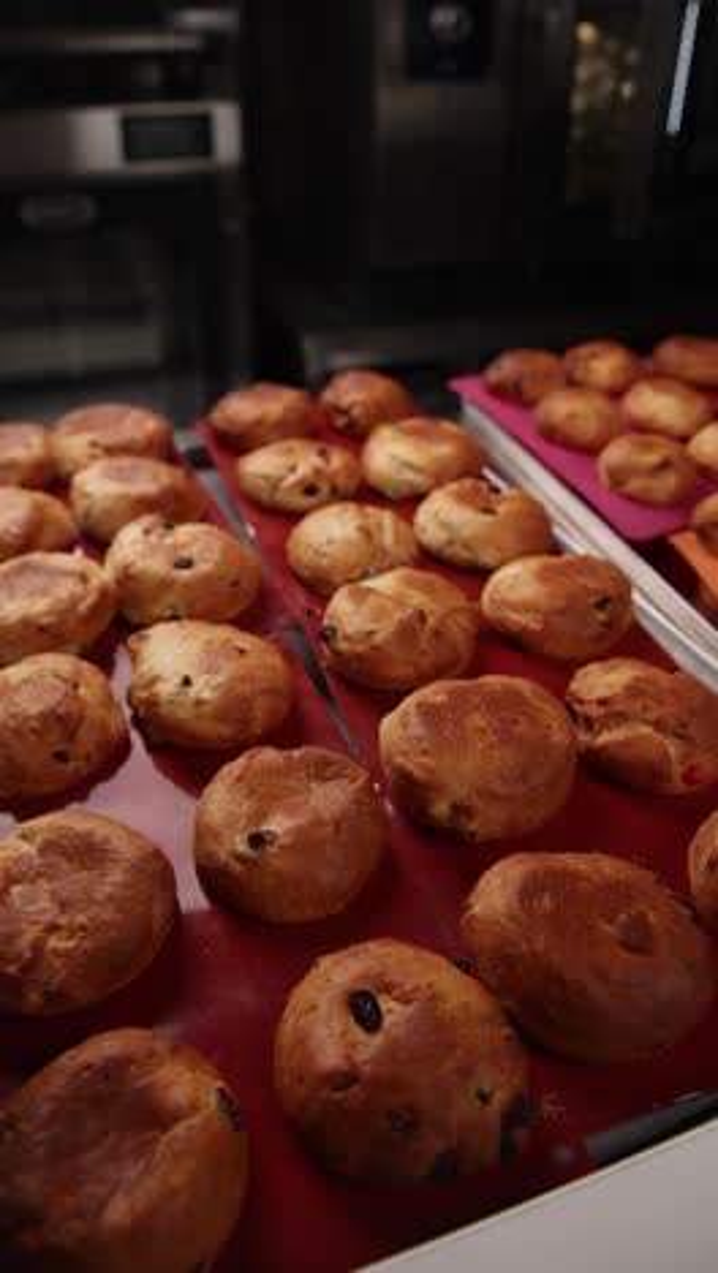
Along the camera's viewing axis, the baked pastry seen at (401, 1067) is 0.550 m out.
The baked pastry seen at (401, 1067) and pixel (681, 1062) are 0.112 m apart.
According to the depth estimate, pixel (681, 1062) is 0.587 m from the camera.
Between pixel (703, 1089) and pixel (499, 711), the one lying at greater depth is pixel (499, 711).
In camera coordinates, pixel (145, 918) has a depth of 0.617 m.
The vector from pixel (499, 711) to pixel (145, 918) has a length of 0.183 m.
